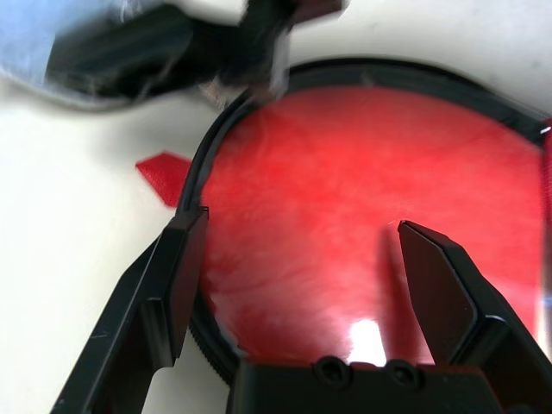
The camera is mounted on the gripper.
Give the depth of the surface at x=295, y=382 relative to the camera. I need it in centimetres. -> Approximately 5.8 cm.
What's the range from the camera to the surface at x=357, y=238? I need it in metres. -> Approximately 0.131 m.
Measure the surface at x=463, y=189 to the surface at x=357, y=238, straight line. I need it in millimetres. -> Approximately 59 mm.
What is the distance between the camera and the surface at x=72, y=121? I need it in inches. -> Approximately 7.6 in.
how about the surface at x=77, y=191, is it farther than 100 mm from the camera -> Yes.
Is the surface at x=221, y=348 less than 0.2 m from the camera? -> Yes.
